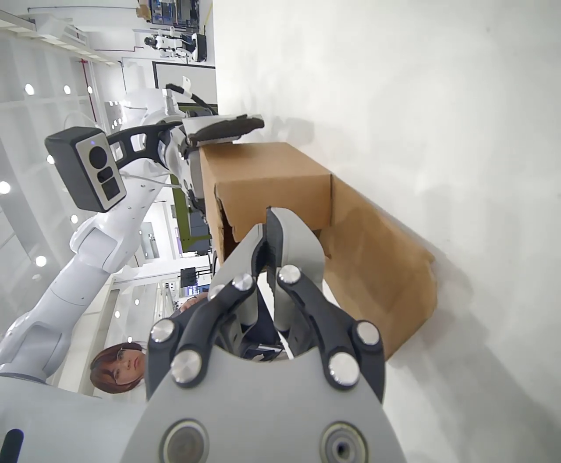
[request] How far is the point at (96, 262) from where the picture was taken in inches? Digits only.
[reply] 15.4
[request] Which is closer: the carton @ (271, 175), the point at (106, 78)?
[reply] carton @ (271, 175)
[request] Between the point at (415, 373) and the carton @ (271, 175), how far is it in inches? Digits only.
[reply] 5.2
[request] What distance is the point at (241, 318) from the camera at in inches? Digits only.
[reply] 3.2
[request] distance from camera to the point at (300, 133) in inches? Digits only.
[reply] 6.7
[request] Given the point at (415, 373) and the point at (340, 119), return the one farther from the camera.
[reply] point at (340, 119)
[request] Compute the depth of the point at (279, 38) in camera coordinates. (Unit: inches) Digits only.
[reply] 6.9
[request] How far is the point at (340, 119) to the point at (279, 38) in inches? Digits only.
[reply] 4.6
